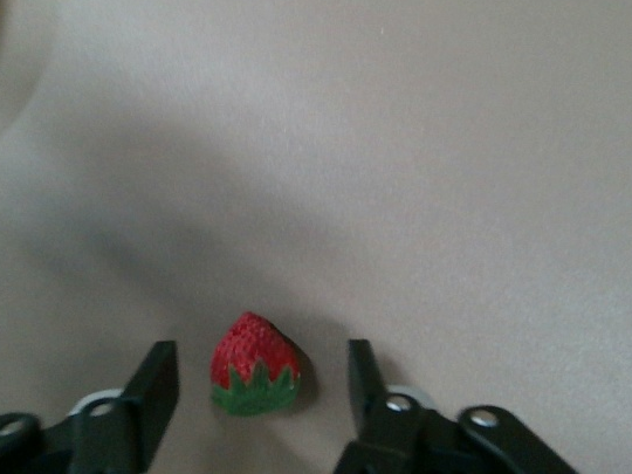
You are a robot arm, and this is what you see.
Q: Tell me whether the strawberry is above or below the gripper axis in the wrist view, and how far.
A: 0.005 m down
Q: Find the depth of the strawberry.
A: 0.159 m
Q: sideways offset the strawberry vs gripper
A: 0.002 m left
